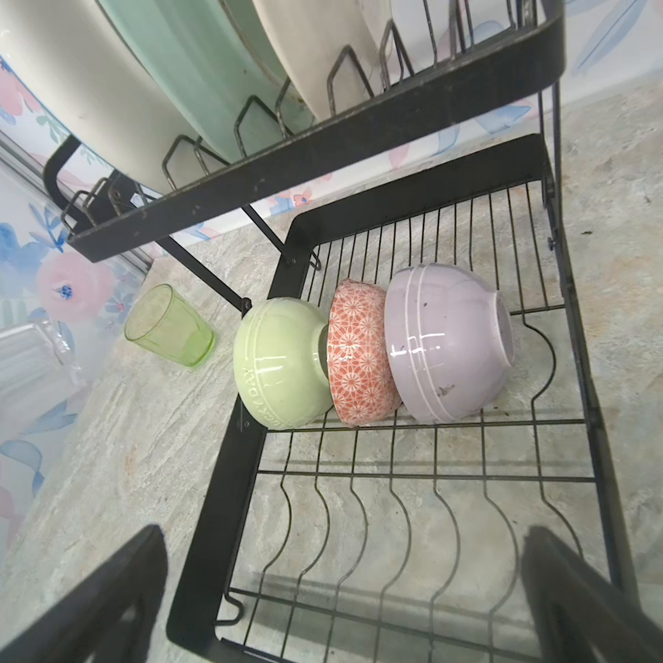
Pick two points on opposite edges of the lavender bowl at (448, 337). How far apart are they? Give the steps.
Real span ~ 9.9 cm
Opposite edges: (436, 264), (462, 417)
Span in pixels = sqrt((462 - 436)**2 + (417 - 264)**2) = 155 px
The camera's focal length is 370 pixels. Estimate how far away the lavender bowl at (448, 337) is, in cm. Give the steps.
Distance = focal length * real span / span in pixels = 370 * 9.9 / 155 = 23.6 cm
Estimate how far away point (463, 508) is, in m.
0.277
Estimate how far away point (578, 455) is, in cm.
26.2
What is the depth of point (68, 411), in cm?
67.8
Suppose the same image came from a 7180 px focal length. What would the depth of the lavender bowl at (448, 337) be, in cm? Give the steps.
Distance = focal length * real span / span in pixels = 7180 * 9.9 / 155 = 458.6 cm
